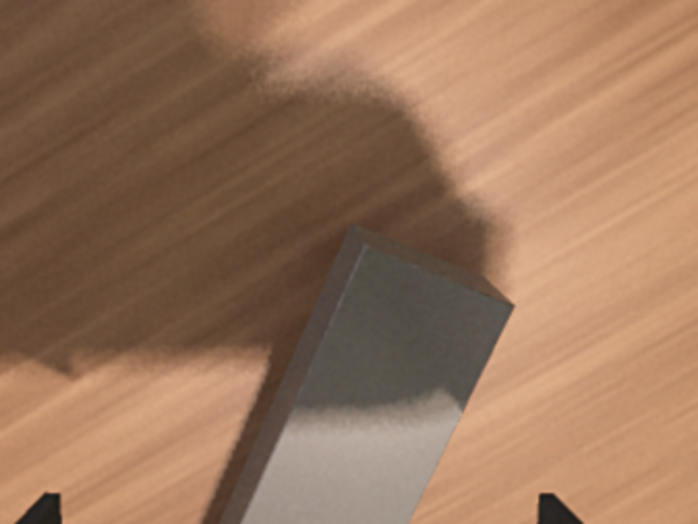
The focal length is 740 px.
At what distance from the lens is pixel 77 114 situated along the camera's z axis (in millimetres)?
186

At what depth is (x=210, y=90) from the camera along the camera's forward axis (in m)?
0.19

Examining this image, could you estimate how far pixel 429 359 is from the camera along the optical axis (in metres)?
0.18

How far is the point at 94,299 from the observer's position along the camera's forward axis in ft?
0.65

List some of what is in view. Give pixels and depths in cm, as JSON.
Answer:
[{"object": "block", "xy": [351, 438], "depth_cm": 18.8}]

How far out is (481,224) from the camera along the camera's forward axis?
0.21 m

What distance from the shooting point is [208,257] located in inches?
7.86

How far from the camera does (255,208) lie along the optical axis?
19.8cm

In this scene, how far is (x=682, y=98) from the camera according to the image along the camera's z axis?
20.4 cm
